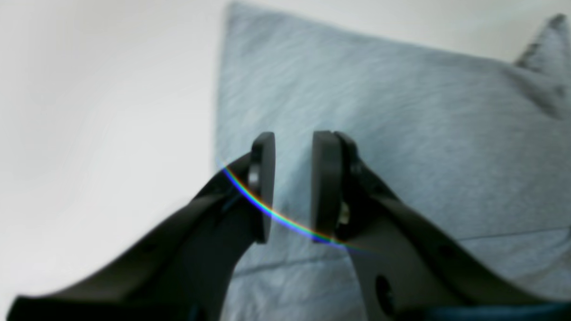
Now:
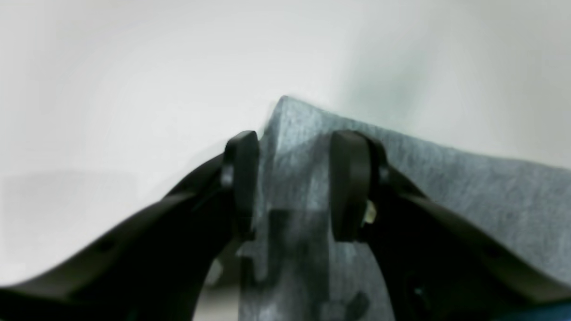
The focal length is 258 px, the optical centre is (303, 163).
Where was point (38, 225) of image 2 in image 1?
[116, 60]
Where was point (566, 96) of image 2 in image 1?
[415, 7]
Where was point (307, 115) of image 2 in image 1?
[254, 6]
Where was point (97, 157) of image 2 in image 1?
[145, 26]
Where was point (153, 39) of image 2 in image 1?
out of view
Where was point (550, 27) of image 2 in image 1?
out of view
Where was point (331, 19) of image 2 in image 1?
out of view
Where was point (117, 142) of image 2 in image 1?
[154, 19]
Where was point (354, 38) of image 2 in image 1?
out of view
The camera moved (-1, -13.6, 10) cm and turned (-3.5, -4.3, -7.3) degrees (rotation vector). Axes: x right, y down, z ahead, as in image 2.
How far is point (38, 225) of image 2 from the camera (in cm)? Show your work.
In image 1: (116, 60)
Lens distortion: too large to triangulate
Depth by eye: about 10.4 cm
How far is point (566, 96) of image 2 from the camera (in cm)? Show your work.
In image 1: (415, 7)
Lens distortion: small
Without the rotation = (415, 7) rotated by (3.5, 4.3, 7.3) degrees = (466, -4)
Shift in x = 466 - 566 = -100 px
Pixels from centre = 466 - 303 = 163 px
Depth = (focal length * move right - pixels from centre * move ahead) / shift = (258 * (-1) - 163 * 10) / (-100) = (-258 - 1630) / (-100) = -1888 / (-100) = 18.9 cm
